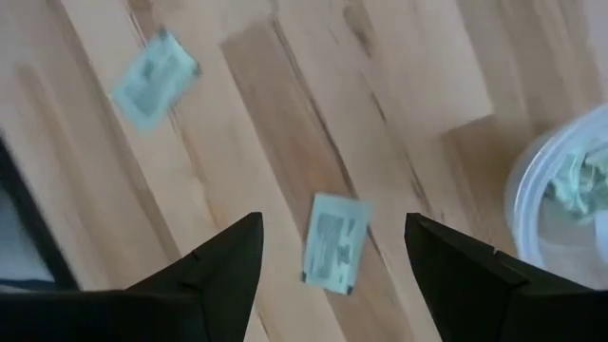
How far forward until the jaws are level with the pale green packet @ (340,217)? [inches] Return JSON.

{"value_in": 2.7}

